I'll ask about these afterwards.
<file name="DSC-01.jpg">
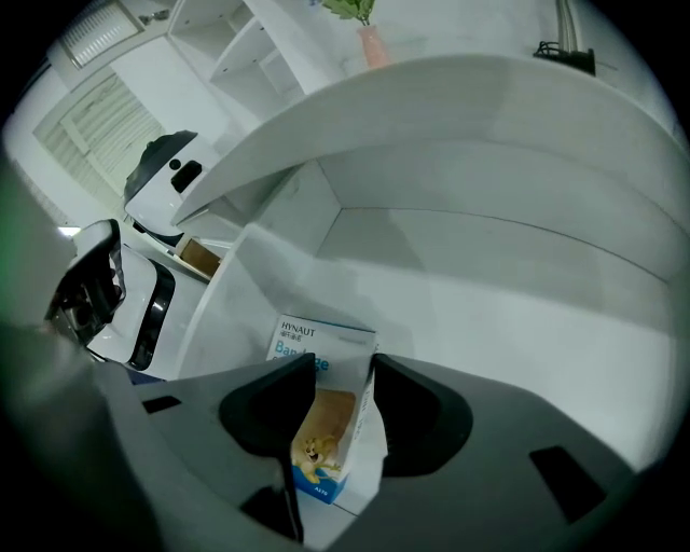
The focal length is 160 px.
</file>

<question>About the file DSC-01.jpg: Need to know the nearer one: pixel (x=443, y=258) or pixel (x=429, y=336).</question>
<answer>Closer: pixel (x=429, y=336)</answer>
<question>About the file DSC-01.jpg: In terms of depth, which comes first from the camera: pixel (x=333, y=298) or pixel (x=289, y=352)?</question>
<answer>Pixel (x=289, y=352) is in front.</answer>
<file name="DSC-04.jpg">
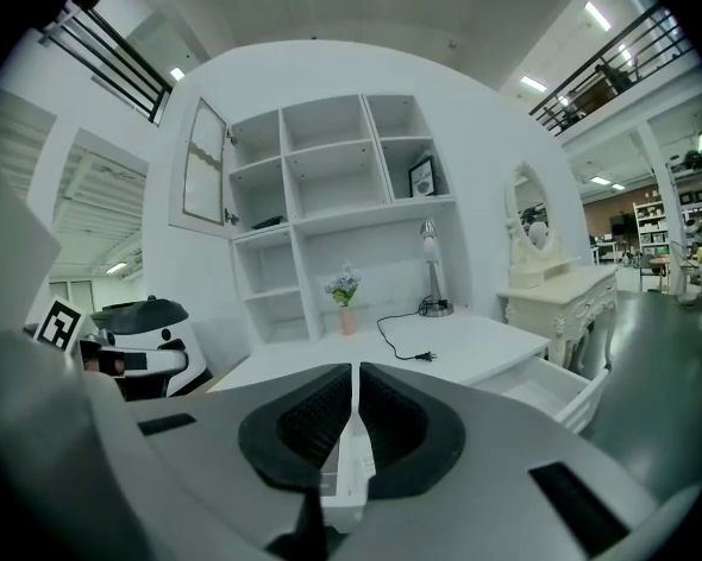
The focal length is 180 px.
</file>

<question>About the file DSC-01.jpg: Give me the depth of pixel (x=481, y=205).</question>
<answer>The depth is 11.9 cm.</answer>
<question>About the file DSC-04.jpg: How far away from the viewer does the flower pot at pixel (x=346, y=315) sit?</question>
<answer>It's 78.6 cm away.</answer>
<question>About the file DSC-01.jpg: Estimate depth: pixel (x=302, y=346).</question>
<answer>That's 11.5 cm.</answer>
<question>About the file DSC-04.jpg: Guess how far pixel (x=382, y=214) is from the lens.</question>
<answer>Depth: 75.2 cm.</answer>
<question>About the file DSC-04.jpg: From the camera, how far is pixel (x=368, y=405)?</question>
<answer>9.6 cm from the camera.</answer>
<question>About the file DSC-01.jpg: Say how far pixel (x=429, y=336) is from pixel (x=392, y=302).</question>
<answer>Roughly 3.9 cm.</answer>
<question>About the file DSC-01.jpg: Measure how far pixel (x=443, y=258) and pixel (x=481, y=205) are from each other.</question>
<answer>The distance is about 6.7 cm.</answer>
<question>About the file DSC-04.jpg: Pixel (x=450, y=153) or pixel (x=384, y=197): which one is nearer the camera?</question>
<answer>Pixel (x=384, y=197), I think.</answer>
